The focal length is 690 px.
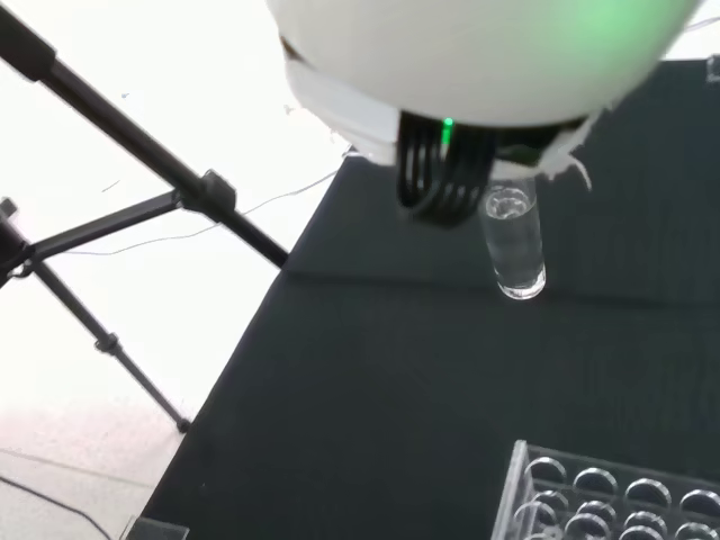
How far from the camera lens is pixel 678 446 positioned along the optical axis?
415mm

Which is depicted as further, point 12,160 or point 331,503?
point 12,160

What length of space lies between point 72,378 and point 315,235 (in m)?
1.224

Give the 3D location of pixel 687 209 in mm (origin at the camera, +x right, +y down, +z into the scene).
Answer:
(257, -49, 550)

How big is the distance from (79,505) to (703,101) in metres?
1.318

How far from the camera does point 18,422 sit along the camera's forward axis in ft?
5.197

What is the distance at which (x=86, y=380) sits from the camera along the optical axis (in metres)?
1.624

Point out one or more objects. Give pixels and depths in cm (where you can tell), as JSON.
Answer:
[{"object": "cloth", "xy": [372, 428], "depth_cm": 47.5}, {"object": "rack", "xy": [608, 495], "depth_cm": 39.9}, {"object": "test tube", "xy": [513, 245]}]

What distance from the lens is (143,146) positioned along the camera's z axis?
1.721ft

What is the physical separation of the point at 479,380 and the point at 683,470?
0.447 feet

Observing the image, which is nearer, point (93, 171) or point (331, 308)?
point (331, 308)

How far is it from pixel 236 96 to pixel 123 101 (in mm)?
425

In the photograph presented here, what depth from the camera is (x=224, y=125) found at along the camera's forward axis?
214.2cm

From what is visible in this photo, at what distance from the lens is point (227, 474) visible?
0.477 m

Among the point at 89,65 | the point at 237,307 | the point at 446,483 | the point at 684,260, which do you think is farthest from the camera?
the point at 89,65

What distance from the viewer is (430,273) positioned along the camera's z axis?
1.861 ft

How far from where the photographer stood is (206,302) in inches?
65.09

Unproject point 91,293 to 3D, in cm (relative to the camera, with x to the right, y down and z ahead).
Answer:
(-69.6, 5.7, 177.4)
